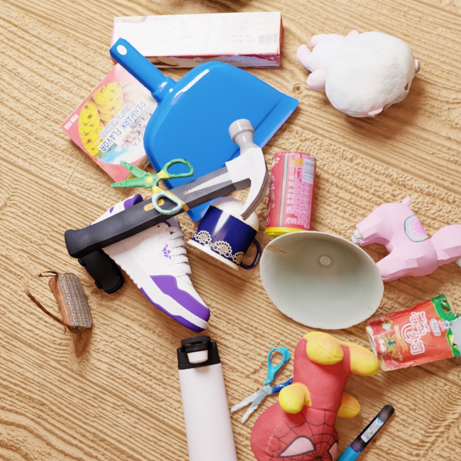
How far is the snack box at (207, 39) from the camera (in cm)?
93.5
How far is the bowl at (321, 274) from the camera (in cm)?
83.8
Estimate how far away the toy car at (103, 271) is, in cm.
92.0
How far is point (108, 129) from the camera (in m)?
0.919
